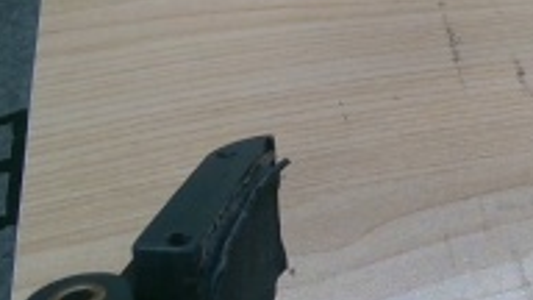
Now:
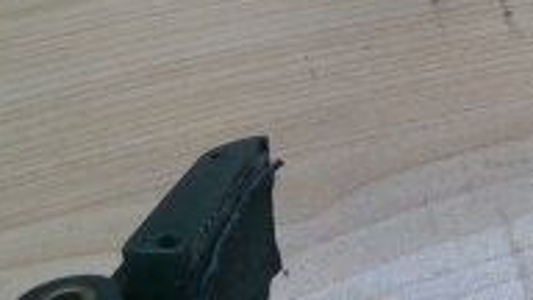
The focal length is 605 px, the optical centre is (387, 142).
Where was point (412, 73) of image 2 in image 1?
[435, 122]
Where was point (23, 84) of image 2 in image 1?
[81, 115]
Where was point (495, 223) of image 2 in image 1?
[508, 259]
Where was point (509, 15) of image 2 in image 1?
[522, 74]
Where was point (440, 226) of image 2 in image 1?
[458, 260]
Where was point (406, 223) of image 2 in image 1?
[428, 256]
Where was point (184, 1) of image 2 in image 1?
[230, 47]
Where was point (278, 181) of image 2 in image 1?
[313, 214]
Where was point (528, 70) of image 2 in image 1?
out of view
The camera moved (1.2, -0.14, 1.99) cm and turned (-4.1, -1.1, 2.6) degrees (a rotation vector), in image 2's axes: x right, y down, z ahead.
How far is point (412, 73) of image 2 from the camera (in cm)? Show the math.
In image 1: (435, 122)
Lens distortion: small
Without the rotation = (435, 122) rotated by (4.1, 1.1, -2.6) degrees = (445, 76)
Shift in x = 445 − 412 = 33 px
Pixels from centre = 445 − 387 = 58 px
Depth = (focal length × move right − pixels from centre × move ahead) / shift = (605 × 1.2 − 58 × 1.99) / 33 = (726 − 115.42) / 33 = 610.58 / 33 = 18.5 cm
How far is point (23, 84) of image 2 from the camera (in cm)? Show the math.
In image 1: (81, 115)
Lens distortion: small
Without the rotation = (81, 115) rotated by (4.1, 1.1, -2.6) degrees = (92, 86)
Shift in x = 92 − 23 = 69 px
Pixels from centre = 92 − 387 = -295 px
Depth = (focal length × move right − pixels from centre × move ahead) / shift = (605 × 1.2 − (-295) × 1.99) / 69 = (726 − (-587.05)) / 69 = 1313.05 / 69 = 19.0 cm
